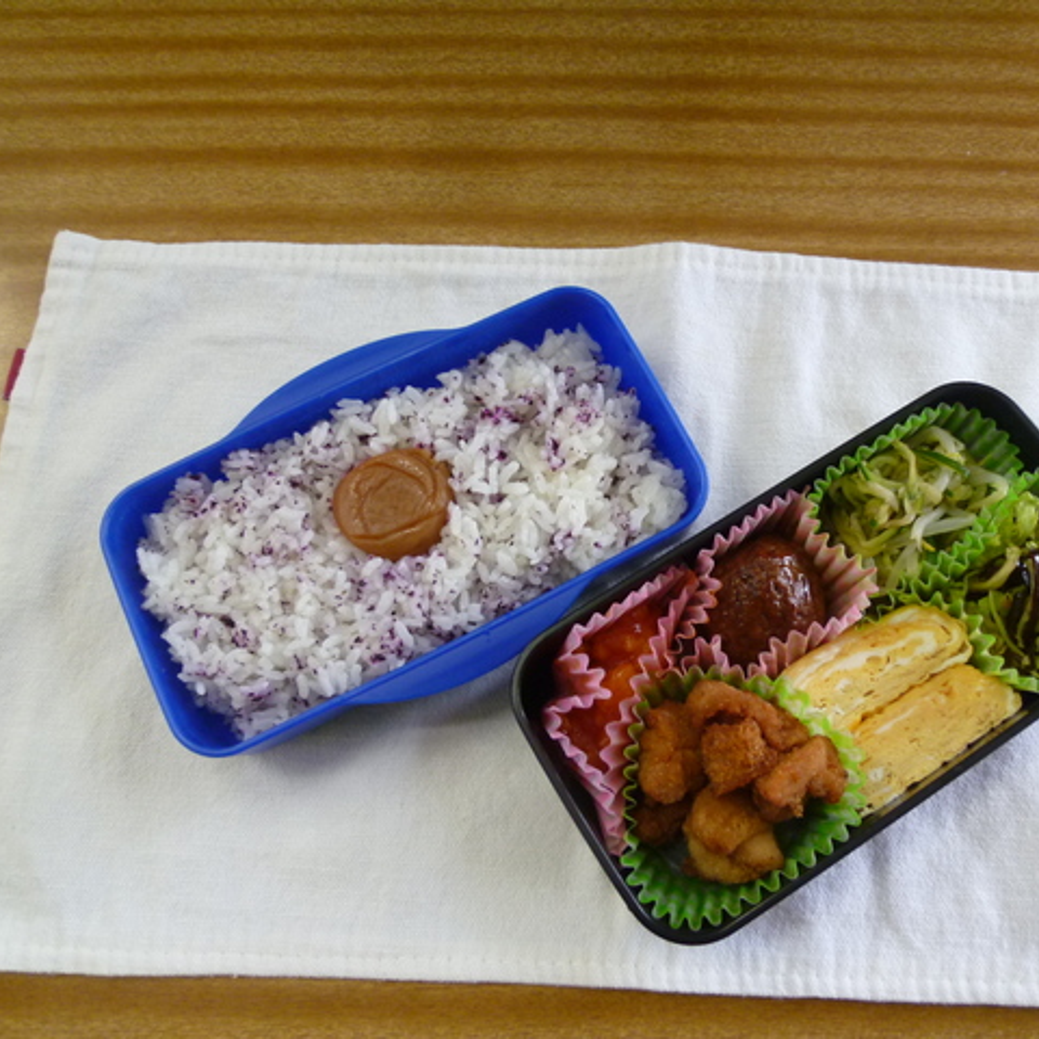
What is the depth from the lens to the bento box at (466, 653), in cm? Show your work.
Edge pixels: (129, 631), (677, 413)
True size across the view: about 20.1 cm
Apparent size = sqrt((677 - 129)^2 + (631 - 413)^2) = 590 px
Focal length: about 960 px
Distance from the camera = focal length * true size / apparent size = 960 * 20.1 / 590 = 32.7 cm
